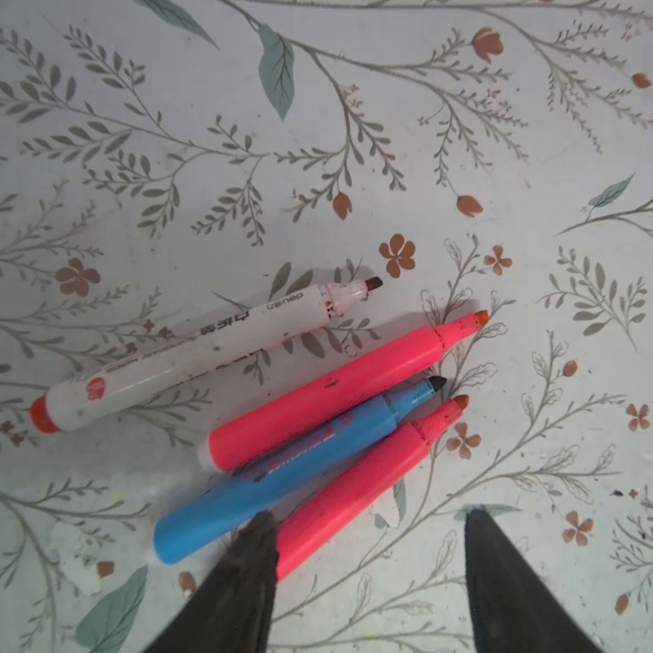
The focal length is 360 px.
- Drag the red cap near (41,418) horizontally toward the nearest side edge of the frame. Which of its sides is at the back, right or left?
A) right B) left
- A
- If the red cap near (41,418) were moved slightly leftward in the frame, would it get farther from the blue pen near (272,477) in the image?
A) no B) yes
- B
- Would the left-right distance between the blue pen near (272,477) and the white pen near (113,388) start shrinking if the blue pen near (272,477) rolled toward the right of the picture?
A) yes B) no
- B
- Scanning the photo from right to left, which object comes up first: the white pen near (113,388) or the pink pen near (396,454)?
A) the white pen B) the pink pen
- B
